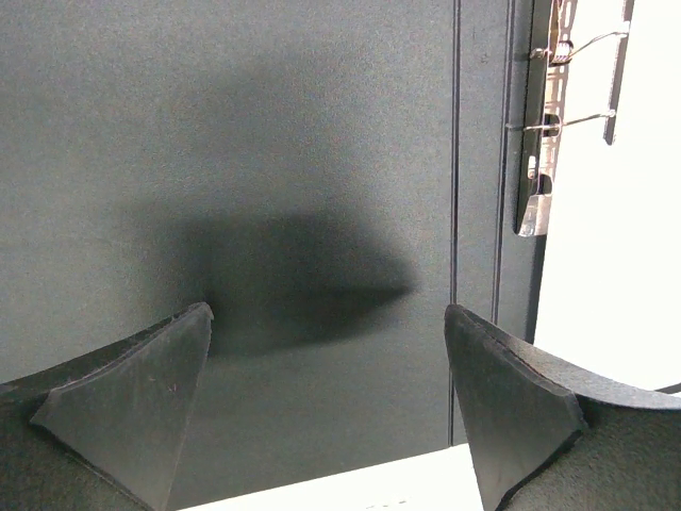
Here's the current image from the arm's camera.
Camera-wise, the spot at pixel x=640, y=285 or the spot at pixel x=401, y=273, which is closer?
The spot at pixel x=401, y=273.
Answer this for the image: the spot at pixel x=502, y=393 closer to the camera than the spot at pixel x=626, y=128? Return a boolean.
True
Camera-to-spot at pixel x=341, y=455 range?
18.9 cm.
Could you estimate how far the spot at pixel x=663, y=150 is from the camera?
16.6 cm.
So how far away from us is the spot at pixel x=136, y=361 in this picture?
9.7 cm.
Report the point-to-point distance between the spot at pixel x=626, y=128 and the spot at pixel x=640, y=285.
7.4 cm.
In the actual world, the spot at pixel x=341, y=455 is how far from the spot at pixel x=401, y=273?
9.1 cm.
